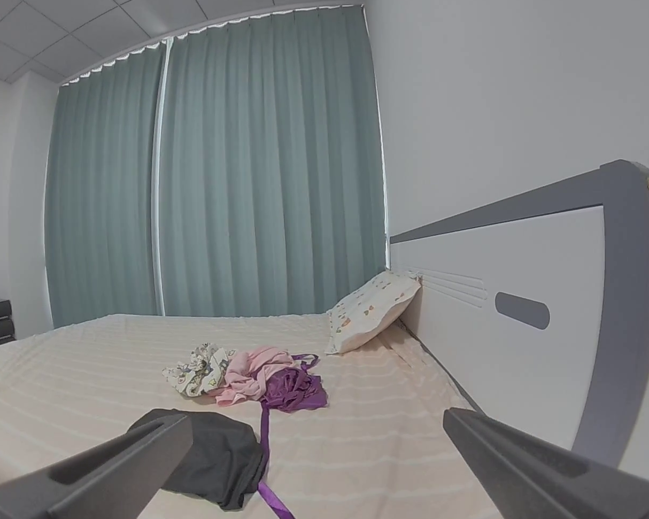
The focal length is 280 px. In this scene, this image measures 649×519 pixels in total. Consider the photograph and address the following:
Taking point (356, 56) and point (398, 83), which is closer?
point (398, 83)

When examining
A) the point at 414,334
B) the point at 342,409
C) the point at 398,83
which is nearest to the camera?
the point at 342,409

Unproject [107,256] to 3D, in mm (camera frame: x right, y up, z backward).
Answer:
(-1923, 56, -2057)

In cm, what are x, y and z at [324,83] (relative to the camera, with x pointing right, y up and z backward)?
(1.4, 135.5, -195.1)

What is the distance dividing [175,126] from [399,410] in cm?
248.3

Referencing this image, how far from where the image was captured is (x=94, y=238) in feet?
6.768

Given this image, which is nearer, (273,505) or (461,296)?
(273,505)

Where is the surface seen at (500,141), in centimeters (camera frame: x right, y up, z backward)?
(33.1, 22.4, -45.6)

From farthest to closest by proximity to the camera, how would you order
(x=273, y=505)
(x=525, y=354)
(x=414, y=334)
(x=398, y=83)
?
(x=398, y=83), (x=414, y=334), (x=525, y=354), (x=273, y=505)

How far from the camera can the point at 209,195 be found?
2011 mm

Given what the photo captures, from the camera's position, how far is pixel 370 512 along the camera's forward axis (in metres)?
0.303

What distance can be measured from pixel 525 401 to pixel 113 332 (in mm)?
1773

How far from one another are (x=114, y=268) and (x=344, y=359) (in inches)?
88.09

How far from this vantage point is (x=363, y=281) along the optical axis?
1.999m

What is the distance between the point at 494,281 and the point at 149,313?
2.409 metres

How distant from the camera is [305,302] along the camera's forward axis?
2008 mm

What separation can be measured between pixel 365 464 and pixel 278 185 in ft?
6.098

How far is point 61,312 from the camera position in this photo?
2092 millimetres

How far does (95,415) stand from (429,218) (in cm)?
117.7

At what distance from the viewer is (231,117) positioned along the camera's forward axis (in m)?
1.990

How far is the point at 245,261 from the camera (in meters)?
2.015

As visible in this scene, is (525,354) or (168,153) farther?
(168,153)

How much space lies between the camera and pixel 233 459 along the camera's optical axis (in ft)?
1.251
